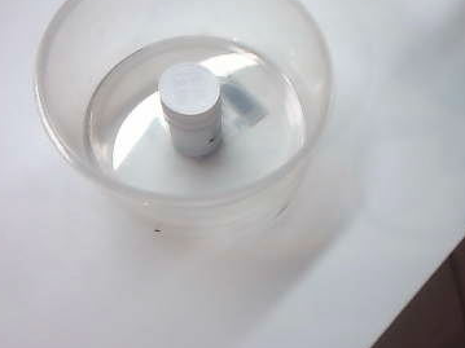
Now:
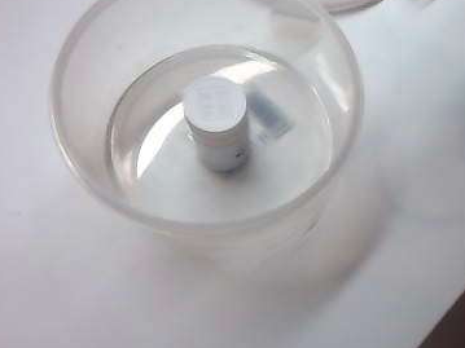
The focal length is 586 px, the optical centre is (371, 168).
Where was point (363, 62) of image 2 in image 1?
[335, 58]
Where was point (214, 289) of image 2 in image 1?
[186, 266]
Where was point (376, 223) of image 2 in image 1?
[344, 208]
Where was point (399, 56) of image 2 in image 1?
[369, 54]
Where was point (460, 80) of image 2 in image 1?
[426, 78]
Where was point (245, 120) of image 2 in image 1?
[218, 106]
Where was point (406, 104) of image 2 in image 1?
[374, 98]
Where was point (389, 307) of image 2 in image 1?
[355, 287]
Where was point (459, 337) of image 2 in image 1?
[422, 346]
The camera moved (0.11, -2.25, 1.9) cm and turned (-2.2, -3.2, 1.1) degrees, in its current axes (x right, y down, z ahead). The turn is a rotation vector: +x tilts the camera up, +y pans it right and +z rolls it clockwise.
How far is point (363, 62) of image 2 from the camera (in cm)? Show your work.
Match in image 1: (335, 58)
Lens distortion: small
Without the rotation = (335, 58) rotated by (2.2, 3.2, -1.1) degrees = (365, 35)
Parallax in y = 35 - 62 = -27 px
Pixels from centre = 35 - 168 = -133 px
Depth = (focal length * move down - pixels from centre * move ahead) / parallax = (586 * (-2.25) - (-133) * 1.9) / (-27) = (-1318.5 - (-252.7)) / (-27) = -1065.8 / (-27) = 39.5 cm
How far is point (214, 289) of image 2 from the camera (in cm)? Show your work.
Match in image 1: (186, 266)
Lens distortion: small
Without the rotation = (186, 266) rotated by (2.2, 3.2, -1.1) degrees = (224, 245)
Parallax in y = 245 - 289 = -44 px
Pixels from centre = 245 - 168 = 77 px
Depth = (focal length * move down - pixels from centre * move ahead) / parallax = (586 * (-2.25) - 77 * 1.9) / (-44) = (-1318.5 - 146.3) / (-44) = -1464.8 / (-44) = 33.3 cm
